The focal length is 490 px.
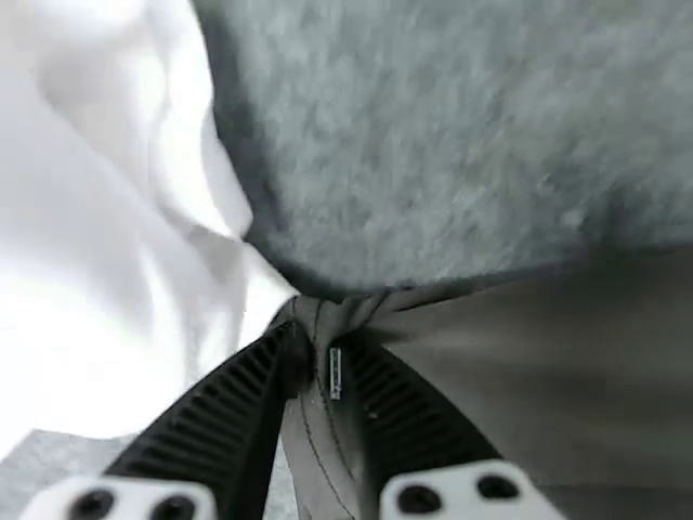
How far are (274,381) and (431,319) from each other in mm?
49

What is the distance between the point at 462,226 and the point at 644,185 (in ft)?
0.158

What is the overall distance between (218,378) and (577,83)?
11.0 centimetres

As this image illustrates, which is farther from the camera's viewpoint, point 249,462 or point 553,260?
point 553,260

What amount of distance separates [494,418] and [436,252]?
51 mm

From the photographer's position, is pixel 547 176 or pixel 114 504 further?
pixel 547 176

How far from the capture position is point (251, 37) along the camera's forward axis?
4.59 inches

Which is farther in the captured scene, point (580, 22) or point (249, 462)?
point (580, 22)

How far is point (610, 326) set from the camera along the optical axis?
13.2 cm

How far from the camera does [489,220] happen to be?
0.441ft

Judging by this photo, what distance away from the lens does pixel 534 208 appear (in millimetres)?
133

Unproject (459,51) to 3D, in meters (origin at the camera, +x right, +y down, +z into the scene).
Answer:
(0.030, -0.049, 0.118)

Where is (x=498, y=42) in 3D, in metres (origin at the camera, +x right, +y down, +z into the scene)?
(0.039, -0.050, 0.118)

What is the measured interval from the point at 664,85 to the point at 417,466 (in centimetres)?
10.9

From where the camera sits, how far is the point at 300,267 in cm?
13.9

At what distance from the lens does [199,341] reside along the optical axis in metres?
0.131

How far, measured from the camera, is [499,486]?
0.248 ft

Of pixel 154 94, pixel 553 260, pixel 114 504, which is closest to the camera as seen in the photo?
pixel 114 504

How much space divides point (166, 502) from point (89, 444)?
111 millimetres

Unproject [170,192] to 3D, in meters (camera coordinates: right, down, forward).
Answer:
(-0.040, -0.016, 0.122)

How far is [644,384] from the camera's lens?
13.4 cm

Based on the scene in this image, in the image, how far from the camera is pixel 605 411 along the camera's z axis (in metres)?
0.137

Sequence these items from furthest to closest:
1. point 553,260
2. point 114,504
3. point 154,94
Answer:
point 553,260 → point 154,94 → point 114,504
